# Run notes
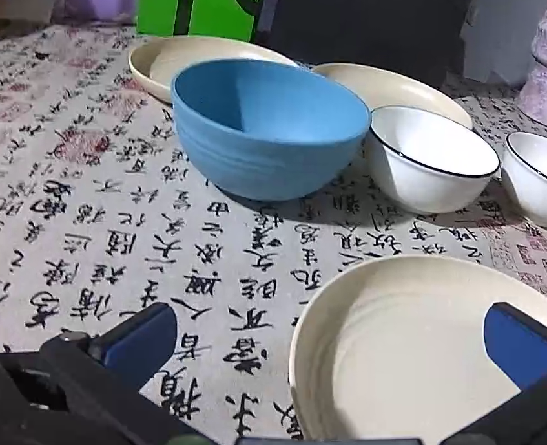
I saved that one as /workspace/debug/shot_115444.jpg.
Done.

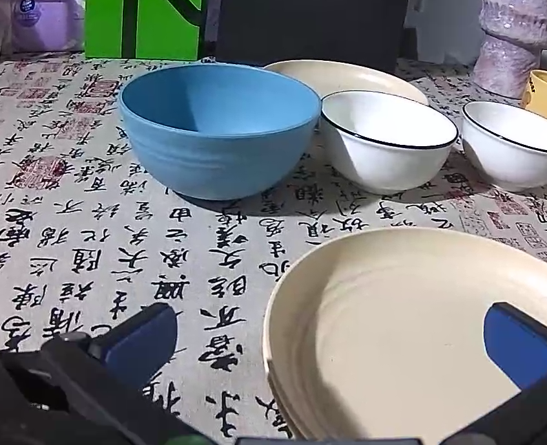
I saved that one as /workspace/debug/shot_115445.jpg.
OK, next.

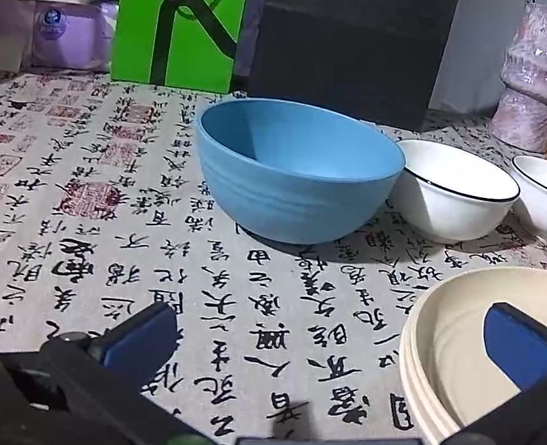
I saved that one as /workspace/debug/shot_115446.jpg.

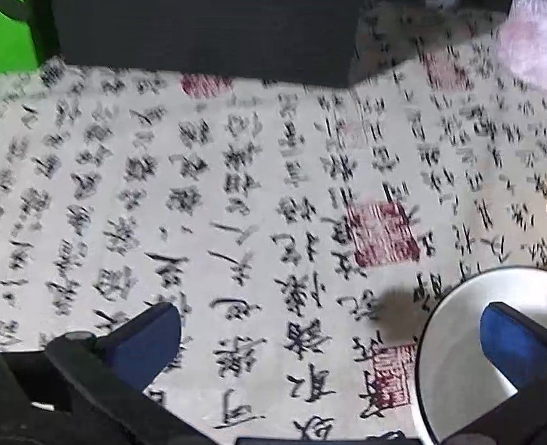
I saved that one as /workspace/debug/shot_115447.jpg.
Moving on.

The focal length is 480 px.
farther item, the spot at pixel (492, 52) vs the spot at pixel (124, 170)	the spot at pixel (492, 52)
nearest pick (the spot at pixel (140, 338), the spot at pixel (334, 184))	the spot at pixel (140, 338)
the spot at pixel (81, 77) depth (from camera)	39.1 cm
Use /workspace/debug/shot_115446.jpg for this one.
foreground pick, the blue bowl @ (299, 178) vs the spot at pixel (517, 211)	the blue bowl @ (299, 178)
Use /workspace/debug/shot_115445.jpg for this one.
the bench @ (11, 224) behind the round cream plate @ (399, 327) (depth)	4.6 cm
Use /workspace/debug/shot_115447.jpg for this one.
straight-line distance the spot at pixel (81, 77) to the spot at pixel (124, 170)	12.8 cm
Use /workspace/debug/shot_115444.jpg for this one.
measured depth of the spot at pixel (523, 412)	6.6 cm
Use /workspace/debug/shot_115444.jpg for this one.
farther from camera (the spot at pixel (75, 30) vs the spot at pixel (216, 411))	the spot at pixel (75, 30)
